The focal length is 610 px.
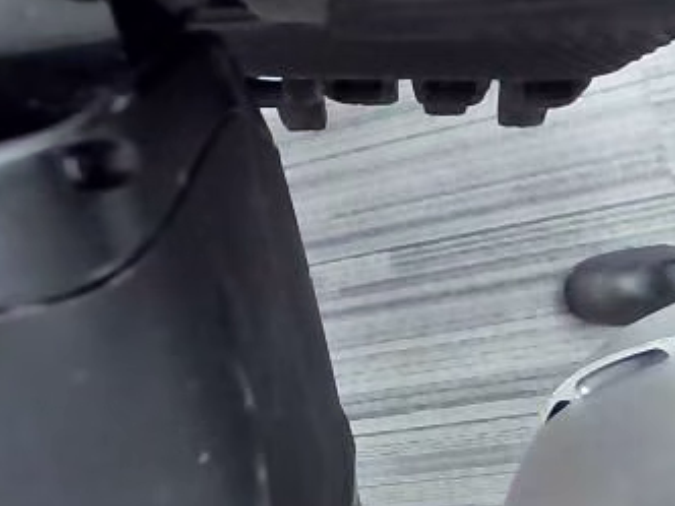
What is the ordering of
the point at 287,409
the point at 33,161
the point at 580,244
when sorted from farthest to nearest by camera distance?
the point at 580,244 > the point at 287,409 > the point at 33,161

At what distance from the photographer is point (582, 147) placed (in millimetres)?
614

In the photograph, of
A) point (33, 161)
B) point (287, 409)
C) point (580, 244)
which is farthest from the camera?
point (580, 244)

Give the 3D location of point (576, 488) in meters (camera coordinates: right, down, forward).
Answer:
(0.048, 0.047, 0.123)

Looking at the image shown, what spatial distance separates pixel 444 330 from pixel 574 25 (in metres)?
0.58

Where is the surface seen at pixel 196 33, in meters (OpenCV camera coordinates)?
(-0.015, -0.023, 0.063)

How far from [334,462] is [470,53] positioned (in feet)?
0.19

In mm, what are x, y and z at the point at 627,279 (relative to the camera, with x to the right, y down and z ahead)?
(266, 25, 556)

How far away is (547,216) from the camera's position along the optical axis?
61.5cm

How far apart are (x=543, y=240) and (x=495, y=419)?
18.4 centimetres

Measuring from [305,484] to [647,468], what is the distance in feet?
0.25

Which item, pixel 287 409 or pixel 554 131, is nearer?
pixel 287 409

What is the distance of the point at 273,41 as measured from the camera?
0.07 metres

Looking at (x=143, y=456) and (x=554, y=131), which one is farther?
(x=554, y=131)

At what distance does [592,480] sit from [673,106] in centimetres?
57.7

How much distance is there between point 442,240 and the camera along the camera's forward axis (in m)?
0.65

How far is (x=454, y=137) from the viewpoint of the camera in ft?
2.18

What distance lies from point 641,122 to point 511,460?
1.166 feet

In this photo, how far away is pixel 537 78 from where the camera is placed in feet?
0.29

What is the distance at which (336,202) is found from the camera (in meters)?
0.70

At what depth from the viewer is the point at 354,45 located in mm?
72

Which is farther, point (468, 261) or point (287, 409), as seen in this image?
point (468, 261)

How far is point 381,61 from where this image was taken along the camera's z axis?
0.261 feet
